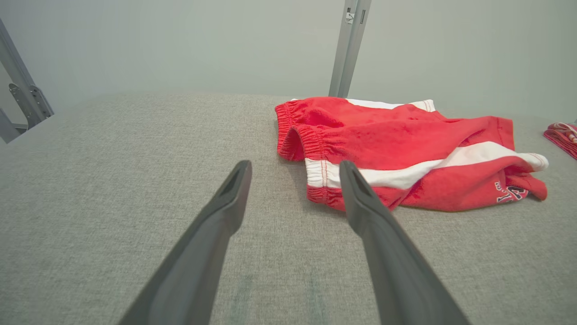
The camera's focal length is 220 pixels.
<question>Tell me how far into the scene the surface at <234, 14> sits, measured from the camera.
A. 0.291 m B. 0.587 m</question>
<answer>B</answer>
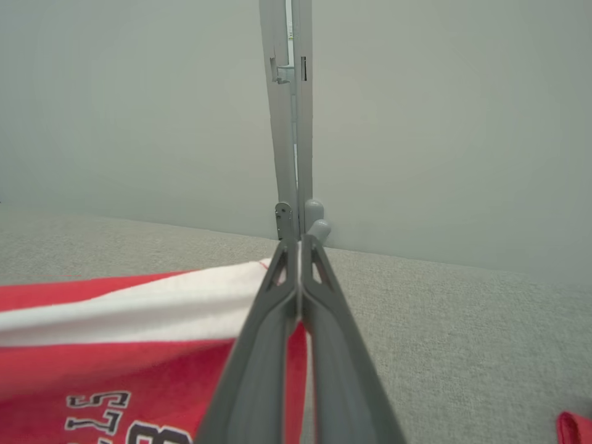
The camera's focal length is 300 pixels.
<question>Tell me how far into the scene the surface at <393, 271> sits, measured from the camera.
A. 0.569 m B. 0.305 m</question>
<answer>B</answer>
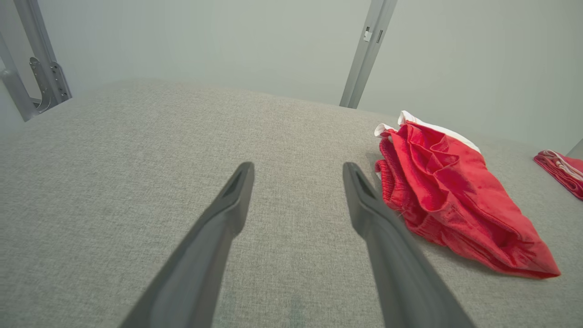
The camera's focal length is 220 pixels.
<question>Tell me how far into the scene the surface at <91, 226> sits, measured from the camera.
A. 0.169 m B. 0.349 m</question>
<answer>A</answer>
